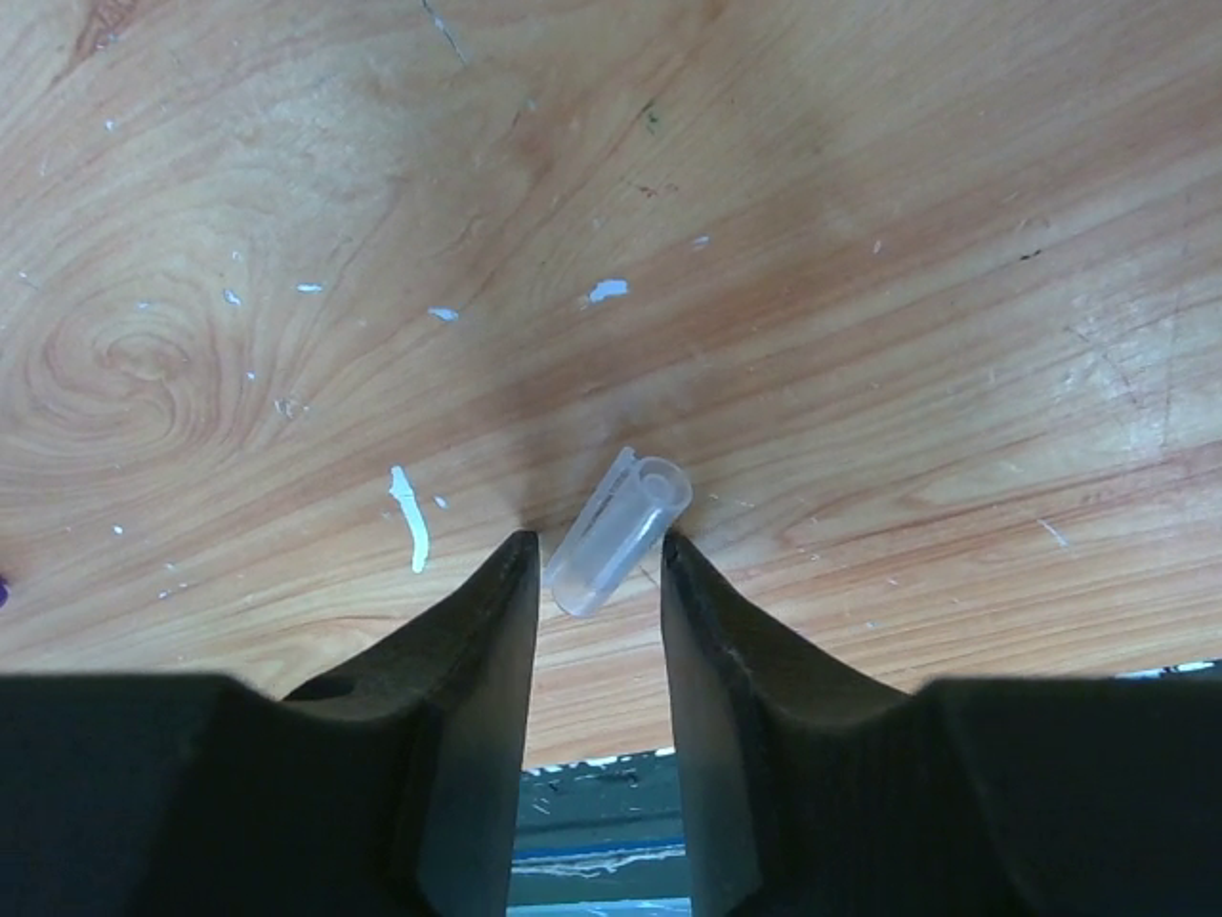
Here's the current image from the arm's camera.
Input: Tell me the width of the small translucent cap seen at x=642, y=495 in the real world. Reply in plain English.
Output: The small translucent cap seen at x=642, y=495: about 0.5 in.
